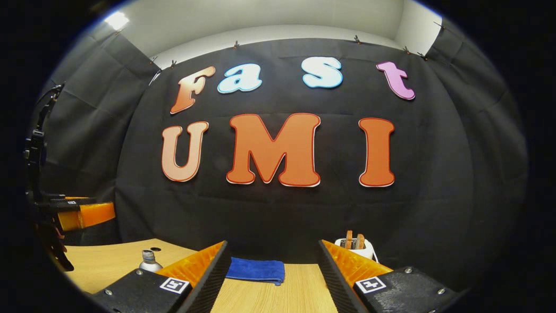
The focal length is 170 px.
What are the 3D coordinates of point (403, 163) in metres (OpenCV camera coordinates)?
(0.499, 0.021, 0.537)

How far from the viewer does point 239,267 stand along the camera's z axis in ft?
1.648

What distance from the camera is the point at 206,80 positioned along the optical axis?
31.66 inches

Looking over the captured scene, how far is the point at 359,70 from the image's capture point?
2.183 feet

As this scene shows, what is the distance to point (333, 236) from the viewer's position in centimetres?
57.0

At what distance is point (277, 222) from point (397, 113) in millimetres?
727

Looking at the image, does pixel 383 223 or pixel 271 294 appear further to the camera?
pixel 383 223

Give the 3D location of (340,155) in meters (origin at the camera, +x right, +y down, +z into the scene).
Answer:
(0.234, -0.005, 0.600)

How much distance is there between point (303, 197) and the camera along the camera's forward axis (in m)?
0.608

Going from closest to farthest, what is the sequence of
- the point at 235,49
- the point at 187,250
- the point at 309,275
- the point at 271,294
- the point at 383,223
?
the point at 271,294 < the point at 309,275 < the point at 383,223 < the point at 187,250 < the point at 235,49

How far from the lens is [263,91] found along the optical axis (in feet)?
2.355

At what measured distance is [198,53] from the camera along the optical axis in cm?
96.4

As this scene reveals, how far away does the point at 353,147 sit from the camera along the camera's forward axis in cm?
59.3

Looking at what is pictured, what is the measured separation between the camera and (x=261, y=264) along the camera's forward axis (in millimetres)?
535

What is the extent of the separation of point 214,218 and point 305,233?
1.270 feet

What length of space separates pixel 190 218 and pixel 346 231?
2.215 feet

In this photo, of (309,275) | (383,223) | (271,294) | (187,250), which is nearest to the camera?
(271,294)

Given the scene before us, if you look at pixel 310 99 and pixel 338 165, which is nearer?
pixel 338 165

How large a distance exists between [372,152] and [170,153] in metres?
0.899

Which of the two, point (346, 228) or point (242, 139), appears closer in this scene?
point (346, 228)

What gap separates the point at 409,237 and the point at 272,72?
1067mm

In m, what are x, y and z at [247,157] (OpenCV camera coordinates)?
(-0.119, 0.004, 0.663)

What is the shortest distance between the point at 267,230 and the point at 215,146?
0.453 meters
